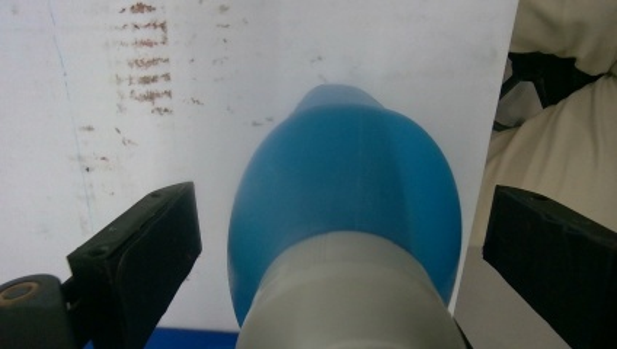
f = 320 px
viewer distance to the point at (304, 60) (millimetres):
218
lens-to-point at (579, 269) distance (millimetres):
66
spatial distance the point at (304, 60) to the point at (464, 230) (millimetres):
178
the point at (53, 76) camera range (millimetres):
223
